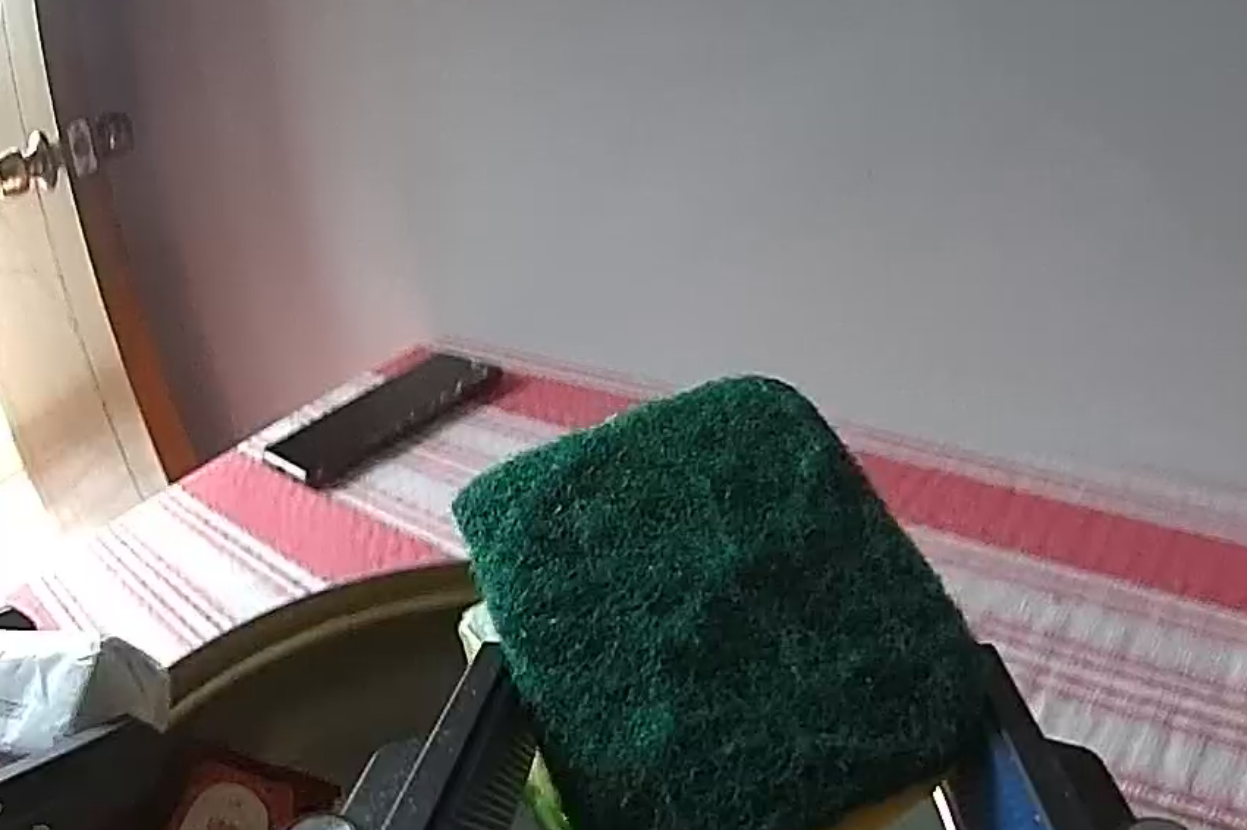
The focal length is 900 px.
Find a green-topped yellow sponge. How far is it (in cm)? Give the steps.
Position in the image: (741, 666)
Endpoints: (534, 719), (924, 561)
Apparent size = sqrt((924 - 534)**2 + (719 - 561)**2) = 421 px
Actual size ~ 5.5 cm
Distance from the camera = focal length * actual size / apparent size = 900 * 5.5 / 421 = 11.8 cm
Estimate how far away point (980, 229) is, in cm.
39.6
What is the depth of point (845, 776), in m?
0.102
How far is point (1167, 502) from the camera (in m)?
0.358
